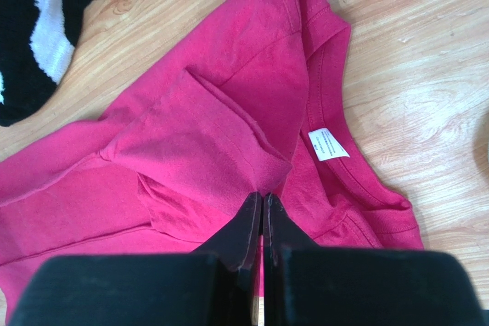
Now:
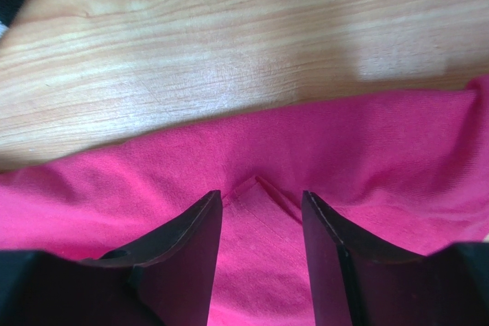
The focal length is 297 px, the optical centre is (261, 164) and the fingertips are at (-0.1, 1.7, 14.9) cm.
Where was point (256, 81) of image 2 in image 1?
[180, 34]
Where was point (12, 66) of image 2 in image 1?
[78, 70]
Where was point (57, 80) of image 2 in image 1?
[97, 70]
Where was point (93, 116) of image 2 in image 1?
[115, 85]
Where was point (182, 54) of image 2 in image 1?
[148, 34]
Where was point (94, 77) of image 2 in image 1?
[112, 62]
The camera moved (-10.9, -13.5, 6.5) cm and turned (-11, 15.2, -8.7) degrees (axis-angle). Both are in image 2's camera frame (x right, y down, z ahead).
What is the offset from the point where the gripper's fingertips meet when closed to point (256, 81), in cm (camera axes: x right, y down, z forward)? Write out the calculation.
Match in image 1: (180, 34)
Lens distortion: small
With the camera's turn undone = (180, 34) rotated by (11, -15.2, 8.7) degrees = (101, -84)
Parallax in y = -84 - 81 = -165 px
Pixels from centre = -84 - 164 = -248 px
Depth = (focal length · move down - pixels from centre · move ahead) / parallax = (297 · (-13.5) - (-248) · 6.5) / (-165) = (-4009.5 - (-1612)) / (-165) = -2397.5 / (-165) = 14.5 cm
Right of the camera = (x - centre x) · depth / focal length = (256 - 261) · 14.5 / 297 = -0.2 cm
Down from the camera = (y - centre y) · depth / focal length = (81 - 164) · 14.5 / 297 = -4.1 cm
From the fingertips = (right, down, depth) - fingertips = (-0.2, -4.1, 14.5) - (-0.1, 1.7, 14.9) = (-0.1, -5.8, -0.4) cm
If I closed now, would that point be between the fingertips? no
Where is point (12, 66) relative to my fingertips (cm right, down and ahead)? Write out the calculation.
Match in image 1: (78, 70)
Lens distortion: small
With the camera's turn undone = (78, 70) rotated by (11, -15.2, 8.7) degrees = (-58, -78)
Parallax in y = -78 - 66 = -144 px
Pixels from centre = -78 - 164 = -242 px
Depth = (focal length · move down - pixels from centre · move ahead) / parallax = (297 · (-13.5) - (-242) · 6.5) / (-144) = (-4009.5 - (-1573)) / (-144) = -2436.5 / (-144) = 16.9 cm
Right of the camera ≈ -14.4 cm
Down from the camera ≈ -5.6 cm
From the fingertips = (right, down, depth) - fingertips = (-14.4, -5.6, 16.9) - (-0.1, 1.7, 14.9) = (-14.3, -7.3, 2.0) cm
If I closed now, would that point be between the fingertips? no
